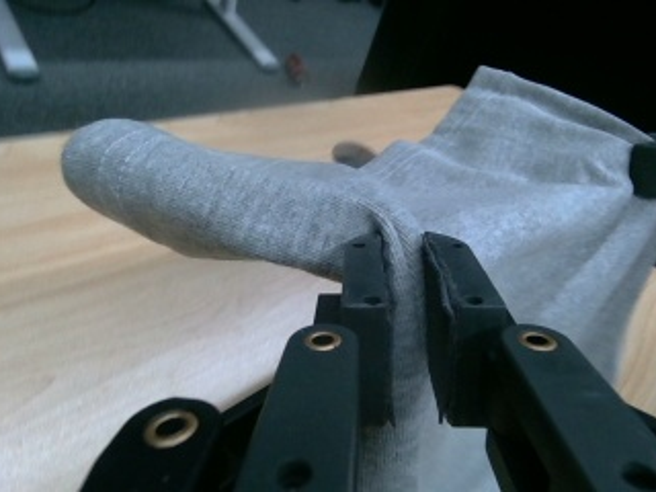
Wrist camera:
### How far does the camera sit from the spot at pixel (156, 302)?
27.1 centimetres

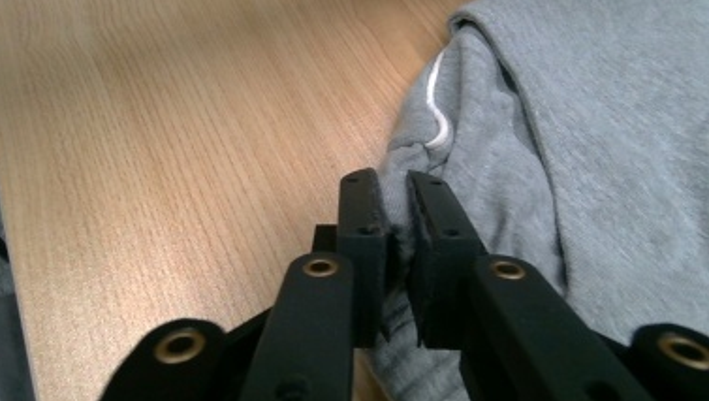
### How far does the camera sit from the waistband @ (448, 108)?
12.6 centimetres

